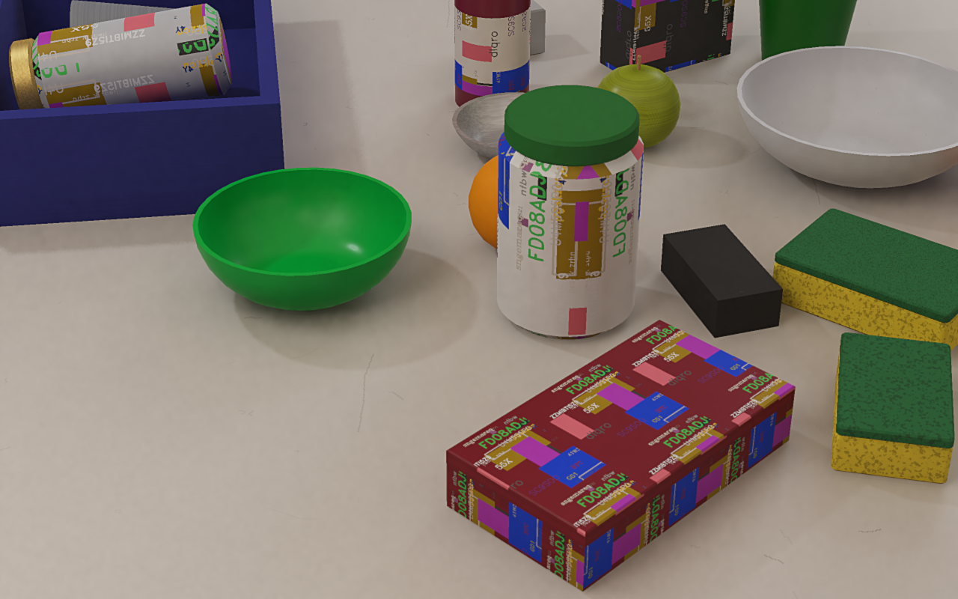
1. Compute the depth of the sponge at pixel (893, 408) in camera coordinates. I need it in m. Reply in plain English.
Around 0.878 m.
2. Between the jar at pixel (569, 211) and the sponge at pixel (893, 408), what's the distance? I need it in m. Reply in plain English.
approx 0.200 m
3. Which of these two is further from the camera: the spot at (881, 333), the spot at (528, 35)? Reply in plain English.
It would be the spot at (528, 35).
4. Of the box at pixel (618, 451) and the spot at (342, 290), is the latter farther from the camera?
Yep.
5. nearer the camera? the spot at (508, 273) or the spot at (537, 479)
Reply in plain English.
That's the spot at (537, 479).
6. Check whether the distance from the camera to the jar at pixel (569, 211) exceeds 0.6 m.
Yep.
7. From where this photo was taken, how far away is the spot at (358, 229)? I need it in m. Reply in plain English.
It's about 1.058 m away.
